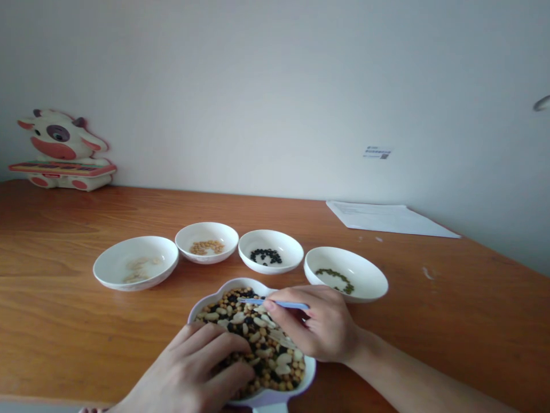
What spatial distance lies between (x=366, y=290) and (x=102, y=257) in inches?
16.76

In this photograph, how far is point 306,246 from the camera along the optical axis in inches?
17.37

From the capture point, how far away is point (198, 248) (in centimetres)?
34.3

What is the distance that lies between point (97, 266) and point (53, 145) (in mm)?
563

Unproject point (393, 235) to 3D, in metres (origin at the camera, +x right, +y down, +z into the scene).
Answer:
(0.312, 0.105, 0.569)

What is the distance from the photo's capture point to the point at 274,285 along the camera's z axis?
1.046 feet

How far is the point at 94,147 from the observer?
45.3 cm

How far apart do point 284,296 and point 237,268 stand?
163 mm

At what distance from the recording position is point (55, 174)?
41.8 centimetres

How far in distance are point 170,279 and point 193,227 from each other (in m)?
0.13

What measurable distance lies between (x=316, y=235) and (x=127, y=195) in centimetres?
64.5

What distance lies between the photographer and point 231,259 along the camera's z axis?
360mm

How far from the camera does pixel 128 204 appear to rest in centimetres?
47.5

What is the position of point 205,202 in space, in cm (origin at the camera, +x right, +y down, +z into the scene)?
(-23.4, -1.8, 56.0)

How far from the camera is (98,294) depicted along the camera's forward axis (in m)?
0.21

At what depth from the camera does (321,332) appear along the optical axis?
0.611 feet

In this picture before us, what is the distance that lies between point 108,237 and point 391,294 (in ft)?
1.89

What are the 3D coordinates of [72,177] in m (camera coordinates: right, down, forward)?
(-0.658, -0.125, 0.448)
